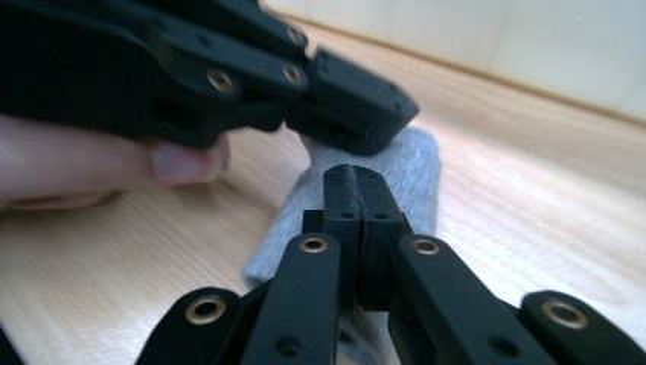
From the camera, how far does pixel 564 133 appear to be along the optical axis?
150 mm

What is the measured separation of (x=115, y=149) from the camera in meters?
0.08

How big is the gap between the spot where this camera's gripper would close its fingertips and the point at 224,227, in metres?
0.06

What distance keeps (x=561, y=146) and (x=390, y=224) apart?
12.0 cm

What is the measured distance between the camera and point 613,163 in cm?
13.8

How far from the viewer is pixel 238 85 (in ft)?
0.27

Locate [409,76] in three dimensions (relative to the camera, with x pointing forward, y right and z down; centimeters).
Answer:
(18.2, 4.8, -5.9)

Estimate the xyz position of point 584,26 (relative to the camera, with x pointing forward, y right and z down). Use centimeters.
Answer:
(13.0, 10.4, -6.2)

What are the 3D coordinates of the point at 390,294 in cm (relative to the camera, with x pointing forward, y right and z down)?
(7.6, 1.6, 2.6)

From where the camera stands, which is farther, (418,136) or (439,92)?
(439,92)

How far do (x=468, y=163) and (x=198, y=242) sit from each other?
0.395ft

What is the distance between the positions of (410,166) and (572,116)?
106mm

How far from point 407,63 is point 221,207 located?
13.0cm

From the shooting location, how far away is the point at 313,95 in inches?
3.87

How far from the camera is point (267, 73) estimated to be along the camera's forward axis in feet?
0.28

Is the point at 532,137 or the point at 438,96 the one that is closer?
the point at 532,137

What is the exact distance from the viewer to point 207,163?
0.317 feet

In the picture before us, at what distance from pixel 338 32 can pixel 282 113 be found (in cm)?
14.1

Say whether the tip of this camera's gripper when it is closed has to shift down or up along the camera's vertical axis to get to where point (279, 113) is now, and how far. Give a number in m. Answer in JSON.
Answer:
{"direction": "up", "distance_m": 0.028}

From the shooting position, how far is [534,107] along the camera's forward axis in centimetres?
16.0

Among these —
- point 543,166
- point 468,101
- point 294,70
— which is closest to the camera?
point 294,70

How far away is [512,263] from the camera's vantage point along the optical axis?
0.12 metres

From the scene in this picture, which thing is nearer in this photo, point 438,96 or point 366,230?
point 366,230

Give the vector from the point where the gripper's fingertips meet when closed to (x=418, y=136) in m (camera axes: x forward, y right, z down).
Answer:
(0.002, 0.024, -0.025)

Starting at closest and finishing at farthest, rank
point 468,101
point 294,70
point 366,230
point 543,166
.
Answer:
1. point 366,230
2. point 294,70
3. point 543,166
4. point 468,101

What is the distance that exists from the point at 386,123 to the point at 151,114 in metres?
0.06

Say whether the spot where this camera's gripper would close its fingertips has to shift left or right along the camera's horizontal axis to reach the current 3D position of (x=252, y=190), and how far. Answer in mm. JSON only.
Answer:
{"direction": "left", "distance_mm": 40}
